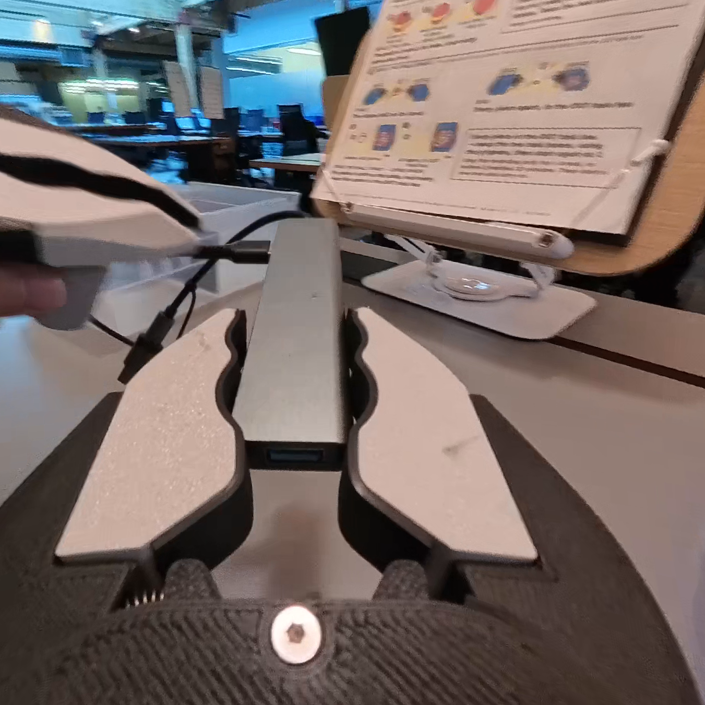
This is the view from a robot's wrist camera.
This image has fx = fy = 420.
Can you measure the spot at <341, 68> to the spot at <429, 263>? In cm, please. A rough figure will do. Digits only. 176
How far away does the spot at <290, 157> sit from the point where this was shot? In cm, please. A rough figure will do. Digits only. 235
In this picture, how far from the camera is the spot at <231, 327>? In cm, please. A rough figure will do. Digits only. 11
How far away does the spot at <429, 263> sit from the point where this was shot? In cm, please. A rough figure will do. Digits only. 57
What's the distance from my viewpoint to the spot at <514, 284>? In cm, please. A rough figure will do. Digits only. 53
Which lies at a shorter distance from the camera: the spot at <552, 553> or the spot at <341, 68>? spot at <552, 553>
Tell me how far it is between the spot at <231, 327> and the spot at <538, 153>. In cm, please. A rough figure will do. Digits only. 34
